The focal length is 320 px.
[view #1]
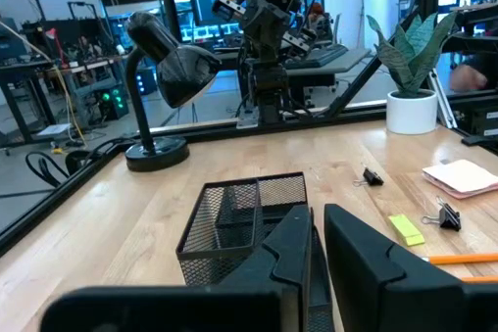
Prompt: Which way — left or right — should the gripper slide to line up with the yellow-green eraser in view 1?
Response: right

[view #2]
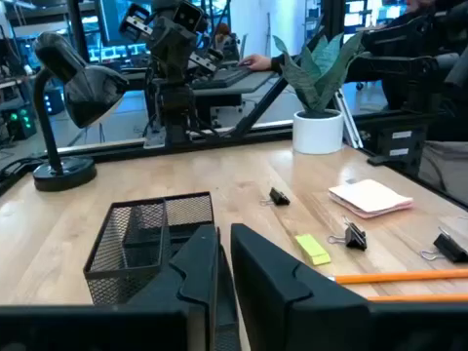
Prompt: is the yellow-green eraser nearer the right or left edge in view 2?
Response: right

